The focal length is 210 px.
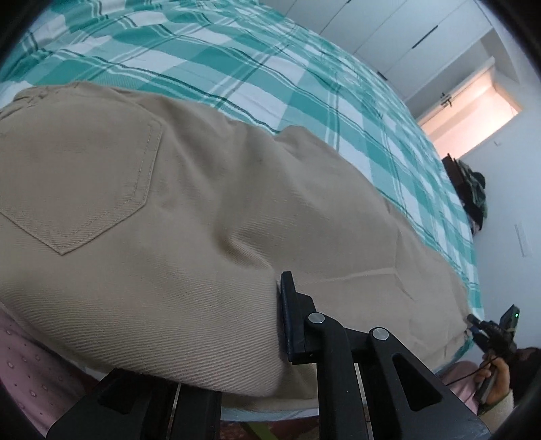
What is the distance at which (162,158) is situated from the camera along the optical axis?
127mm

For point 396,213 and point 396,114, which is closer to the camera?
point 396,213

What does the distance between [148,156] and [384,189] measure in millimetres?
345

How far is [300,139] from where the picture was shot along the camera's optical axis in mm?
212

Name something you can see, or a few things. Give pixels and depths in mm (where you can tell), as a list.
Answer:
- green-and-white checked sheet (237, 68): 270 mm
- back pocket (78, 183)

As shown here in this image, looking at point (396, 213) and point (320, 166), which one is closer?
point (320, 166)

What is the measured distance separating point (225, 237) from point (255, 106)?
0.205 m

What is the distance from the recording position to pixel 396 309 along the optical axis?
19.1cm

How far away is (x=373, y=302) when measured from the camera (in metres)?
0.177

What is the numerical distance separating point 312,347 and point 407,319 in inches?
8.46

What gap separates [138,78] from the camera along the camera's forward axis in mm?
172

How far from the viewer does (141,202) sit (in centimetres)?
10.6

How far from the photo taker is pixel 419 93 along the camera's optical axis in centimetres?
158.0

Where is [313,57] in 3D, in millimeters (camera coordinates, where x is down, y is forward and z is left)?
(-559, 523, -154)

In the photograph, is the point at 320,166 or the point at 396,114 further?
the point at 396,114

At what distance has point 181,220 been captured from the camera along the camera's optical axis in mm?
115

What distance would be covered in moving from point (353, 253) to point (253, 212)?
0.348 feet

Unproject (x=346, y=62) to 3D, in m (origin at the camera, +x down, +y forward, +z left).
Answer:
(-0.829, 0.776, -0.408)
